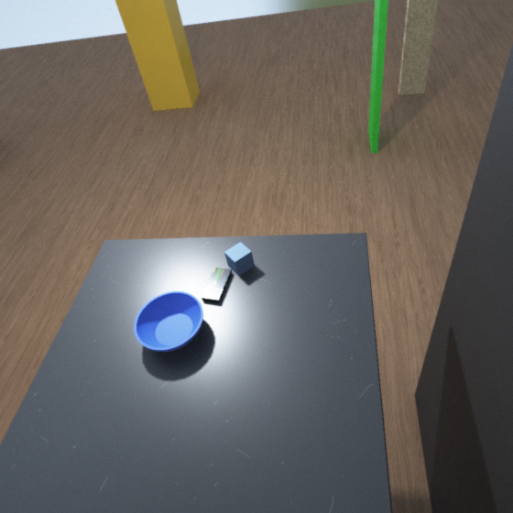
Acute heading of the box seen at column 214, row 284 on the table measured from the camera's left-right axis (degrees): 74°
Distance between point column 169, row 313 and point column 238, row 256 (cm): 18.0 cm
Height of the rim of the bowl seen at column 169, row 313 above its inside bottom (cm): 3.5 cm
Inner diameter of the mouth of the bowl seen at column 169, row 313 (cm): 12.5 cm
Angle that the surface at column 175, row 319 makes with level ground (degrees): 0°
